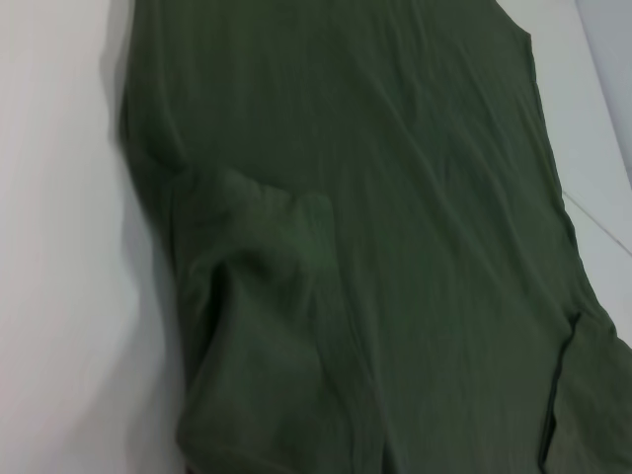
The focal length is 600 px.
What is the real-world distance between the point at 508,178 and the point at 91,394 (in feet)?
1.420

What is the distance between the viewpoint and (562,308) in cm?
52.8

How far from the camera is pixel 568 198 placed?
676 mm

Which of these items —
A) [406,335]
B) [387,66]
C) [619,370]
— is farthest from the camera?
[619,370]

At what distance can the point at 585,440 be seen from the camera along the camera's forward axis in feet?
1.520

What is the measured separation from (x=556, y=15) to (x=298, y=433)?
0.911 metres

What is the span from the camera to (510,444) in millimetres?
383

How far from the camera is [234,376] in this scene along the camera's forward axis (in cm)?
20.9

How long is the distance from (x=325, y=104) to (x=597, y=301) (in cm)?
39.3

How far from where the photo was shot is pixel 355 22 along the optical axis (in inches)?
16.00

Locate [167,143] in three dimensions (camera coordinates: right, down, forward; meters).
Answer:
(-0.055, -0.038, 0.234)

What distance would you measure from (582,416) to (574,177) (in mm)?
338

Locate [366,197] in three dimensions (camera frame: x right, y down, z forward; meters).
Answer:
(0.033, -0.025, 0.347)

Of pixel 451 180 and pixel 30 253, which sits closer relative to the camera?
pixel 30 253

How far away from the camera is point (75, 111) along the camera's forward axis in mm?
218

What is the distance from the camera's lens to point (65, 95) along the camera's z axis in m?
0.217

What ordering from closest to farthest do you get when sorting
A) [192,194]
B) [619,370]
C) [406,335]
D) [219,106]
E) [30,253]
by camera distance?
[30,253]
[192,194]
[219,106]
[406,335]
[619,370]

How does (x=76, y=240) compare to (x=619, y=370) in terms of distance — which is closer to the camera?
(x=76, y=240)

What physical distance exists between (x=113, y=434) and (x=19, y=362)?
1.43 inches

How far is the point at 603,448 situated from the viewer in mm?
480

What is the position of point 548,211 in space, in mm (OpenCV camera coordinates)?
(231, -28, 584)

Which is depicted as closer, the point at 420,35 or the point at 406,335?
the point at 406,335

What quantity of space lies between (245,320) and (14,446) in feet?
0.274
